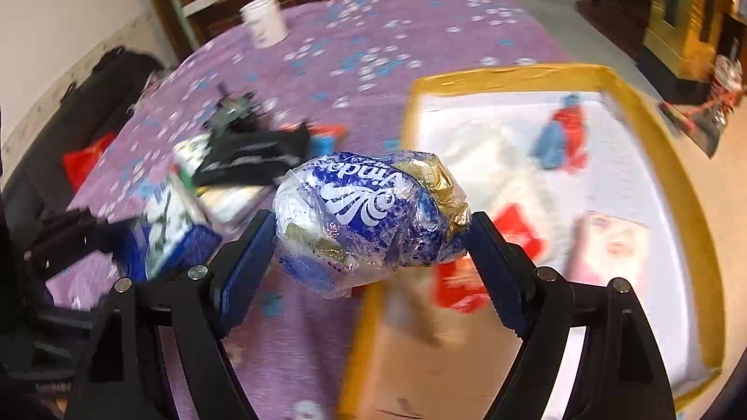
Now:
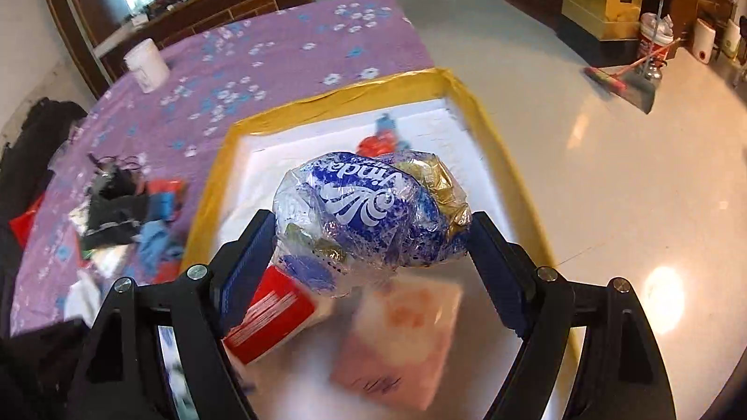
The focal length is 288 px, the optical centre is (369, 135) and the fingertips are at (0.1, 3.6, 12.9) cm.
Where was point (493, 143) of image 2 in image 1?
[658, 138]
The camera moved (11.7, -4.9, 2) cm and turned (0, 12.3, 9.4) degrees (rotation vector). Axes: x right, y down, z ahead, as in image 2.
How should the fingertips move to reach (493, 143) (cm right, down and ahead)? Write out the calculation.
Same point in image 1: (658, 138)
Lens distortion: too large to triangulate
Depth: about 18.8 cm
Right of the camera: about 8.7 cm
Down from the camera: about 0.5 cm
From the fingertips = (right, down, depth) - fingertips = (8.7, 0.5, 18.8) - (0.1, 3.6, 12.9) = (8.6, -3.1, 5.9) cm
Between the fingers? no
